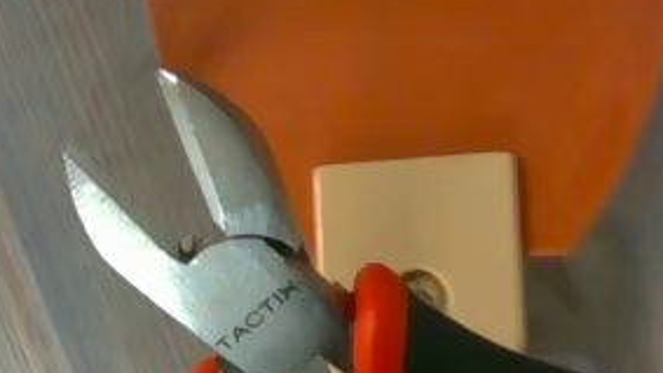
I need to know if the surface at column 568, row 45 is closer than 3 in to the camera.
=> no
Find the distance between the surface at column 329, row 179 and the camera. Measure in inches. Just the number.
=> 5.4
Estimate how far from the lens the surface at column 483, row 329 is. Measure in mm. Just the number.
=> 132
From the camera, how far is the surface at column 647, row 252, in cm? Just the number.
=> 16.6
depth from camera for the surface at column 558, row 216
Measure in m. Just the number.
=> 0.135
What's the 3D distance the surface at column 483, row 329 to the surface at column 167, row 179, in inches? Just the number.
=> 3.0
